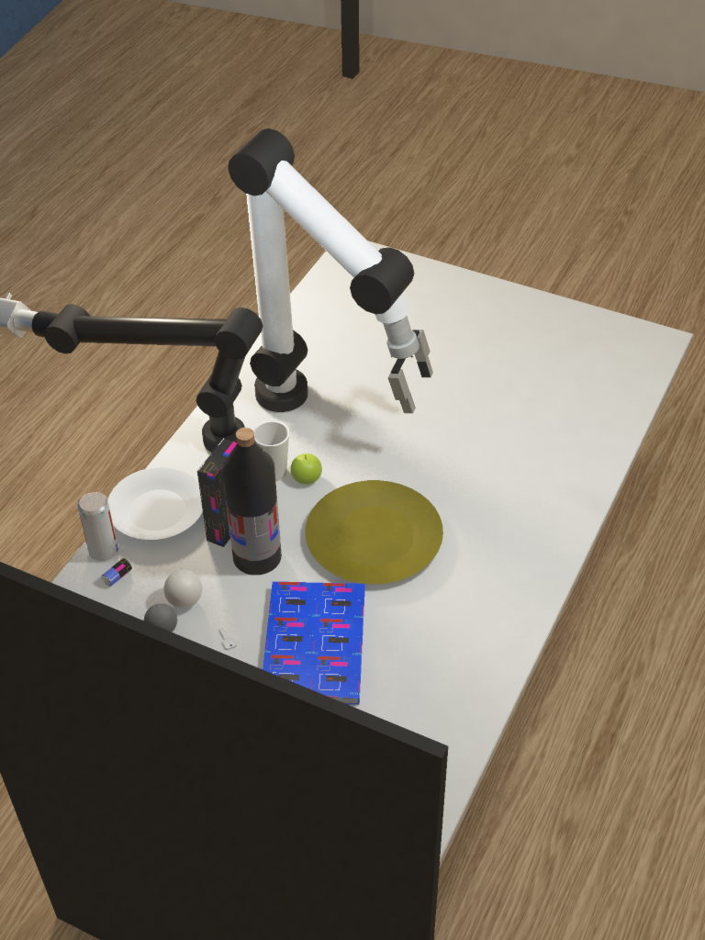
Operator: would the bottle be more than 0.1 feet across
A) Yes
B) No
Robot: A
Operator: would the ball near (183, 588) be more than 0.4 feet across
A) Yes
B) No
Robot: B
